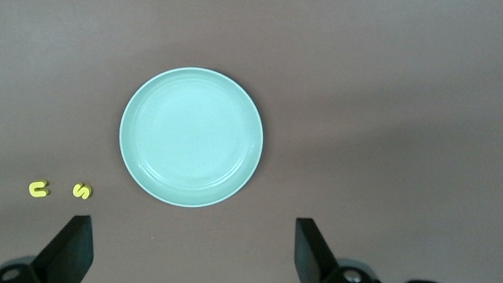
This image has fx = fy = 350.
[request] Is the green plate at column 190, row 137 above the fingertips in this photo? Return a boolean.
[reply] True.
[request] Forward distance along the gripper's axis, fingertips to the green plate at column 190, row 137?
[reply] Approx. 0.334 meters.
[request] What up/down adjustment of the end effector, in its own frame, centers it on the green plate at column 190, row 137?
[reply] 0.033 meters down.
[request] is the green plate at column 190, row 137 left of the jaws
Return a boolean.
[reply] True
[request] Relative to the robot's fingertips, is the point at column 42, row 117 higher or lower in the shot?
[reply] Higher.
